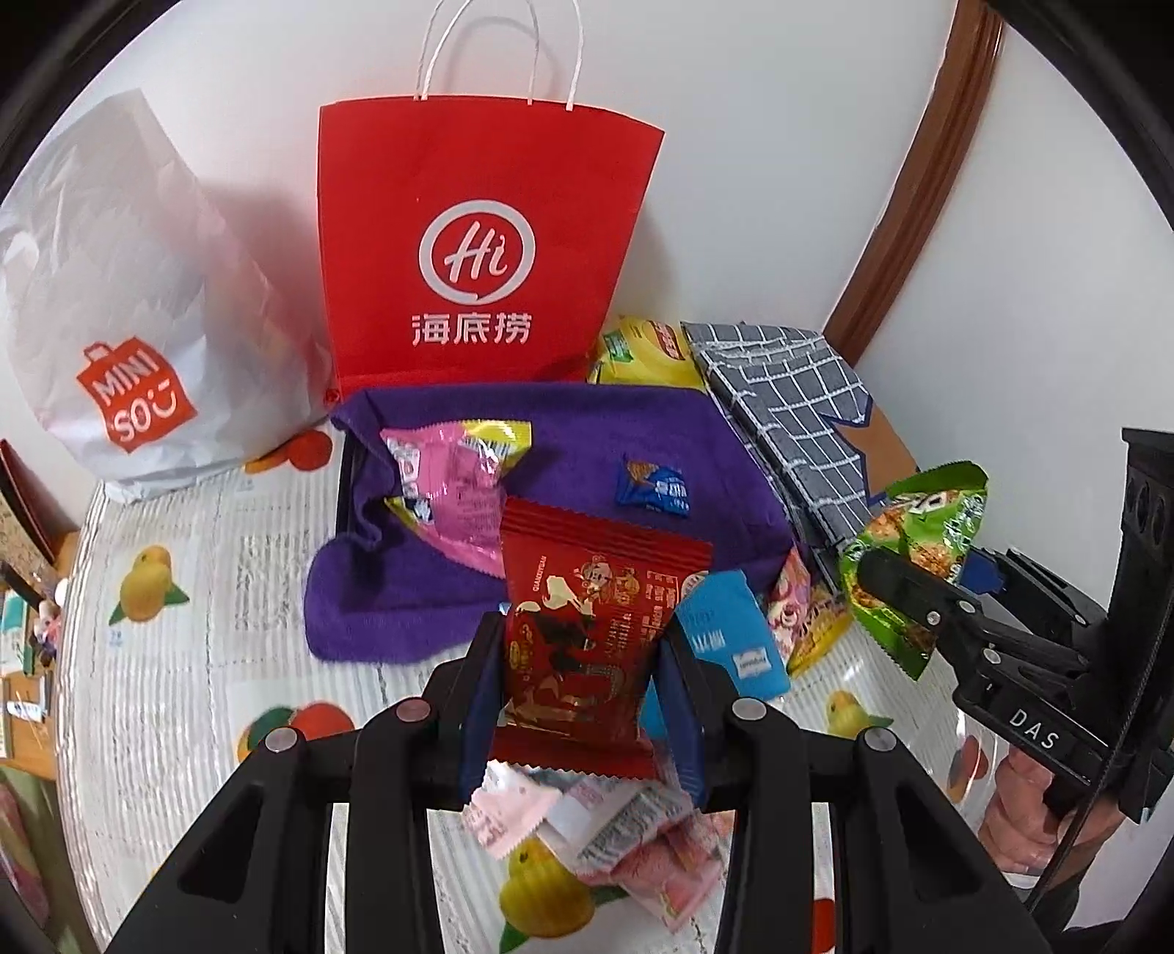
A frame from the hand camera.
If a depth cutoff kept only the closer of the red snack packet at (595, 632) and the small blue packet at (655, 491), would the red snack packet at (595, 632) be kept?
yes
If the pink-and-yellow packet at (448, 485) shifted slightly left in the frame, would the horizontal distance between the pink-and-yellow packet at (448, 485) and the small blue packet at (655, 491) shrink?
no
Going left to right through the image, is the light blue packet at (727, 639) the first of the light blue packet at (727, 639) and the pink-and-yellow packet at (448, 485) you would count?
no
